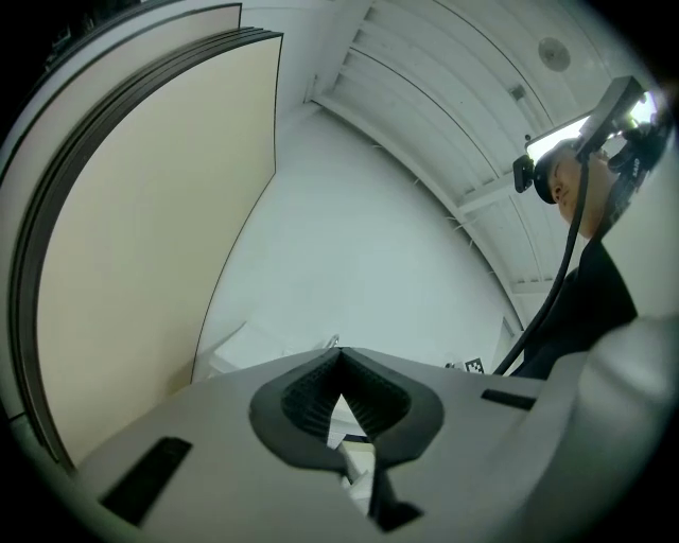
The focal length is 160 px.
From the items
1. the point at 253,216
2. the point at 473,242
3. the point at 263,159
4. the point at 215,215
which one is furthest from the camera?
the point at 473,242

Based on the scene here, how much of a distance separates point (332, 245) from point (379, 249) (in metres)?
0.408

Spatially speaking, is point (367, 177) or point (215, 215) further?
point (367, 177)

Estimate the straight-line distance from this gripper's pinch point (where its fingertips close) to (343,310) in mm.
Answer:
1070

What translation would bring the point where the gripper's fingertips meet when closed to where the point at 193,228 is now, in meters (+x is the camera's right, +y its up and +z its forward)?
(-0.589, 0.223, 0.392)

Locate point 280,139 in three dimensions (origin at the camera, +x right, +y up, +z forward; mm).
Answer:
(-505, 1132, 1111)

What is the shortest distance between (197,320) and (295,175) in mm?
1212

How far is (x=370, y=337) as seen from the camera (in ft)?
3.960

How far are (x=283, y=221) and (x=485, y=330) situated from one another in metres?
3.017

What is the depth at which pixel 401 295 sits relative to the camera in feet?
4.431

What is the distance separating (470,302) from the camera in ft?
5.755

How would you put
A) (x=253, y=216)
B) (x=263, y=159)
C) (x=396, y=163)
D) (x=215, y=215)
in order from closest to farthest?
(x=215, y=215) → (x=263, y=159) → (x=253, y=216) → (x=396, y=163)

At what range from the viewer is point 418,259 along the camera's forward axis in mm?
1470

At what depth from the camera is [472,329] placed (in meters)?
1.741

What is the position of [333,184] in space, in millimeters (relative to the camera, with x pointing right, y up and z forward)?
(-48, 724, 1243)

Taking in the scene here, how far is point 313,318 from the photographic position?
42.24 inches

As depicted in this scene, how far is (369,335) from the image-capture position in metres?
1.205

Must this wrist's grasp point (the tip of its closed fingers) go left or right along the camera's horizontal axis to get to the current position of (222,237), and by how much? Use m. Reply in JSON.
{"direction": "left", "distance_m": 0.647}

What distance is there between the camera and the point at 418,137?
128.5 cm

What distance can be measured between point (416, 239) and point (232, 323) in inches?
66.38

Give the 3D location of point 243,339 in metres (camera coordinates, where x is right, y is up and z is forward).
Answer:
(-0.489, -0.352, 0.715)

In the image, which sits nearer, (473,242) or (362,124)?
(362,124)

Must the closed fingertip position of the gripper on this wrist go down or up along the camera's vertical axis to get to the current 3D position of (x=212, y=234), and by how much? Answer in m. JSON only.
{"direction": "up", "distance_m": 0.231}

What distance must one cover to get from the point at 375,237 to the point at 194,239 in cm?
120.7

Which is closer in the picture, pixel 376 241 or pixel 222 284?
pixel 222 284

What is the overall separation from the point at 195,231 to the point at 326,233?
0.824 metres

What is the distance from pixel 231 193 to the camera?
2.220 ft
